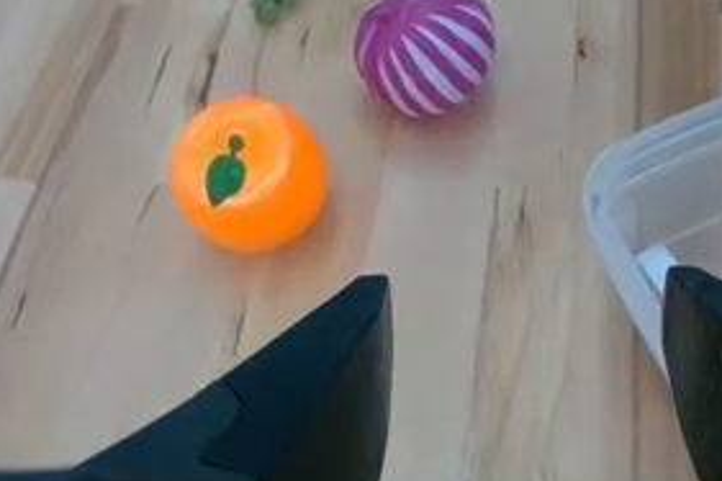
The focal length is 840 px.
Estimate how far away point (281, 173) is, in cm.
27.5
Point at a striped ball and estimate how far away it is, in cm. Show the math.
Pixel: (425, 50)
Edge pixels: (353, 51), (494, 51)
Apparent span = 494 - 353 = 141 px
Actual span: about 5.3 cm
Depth = focal length * actual span / apparent span = 840 * 5.3 / 141 = 31.6 cm
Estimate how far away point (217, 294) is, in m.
0.30
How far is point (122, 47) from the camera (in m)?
0.36
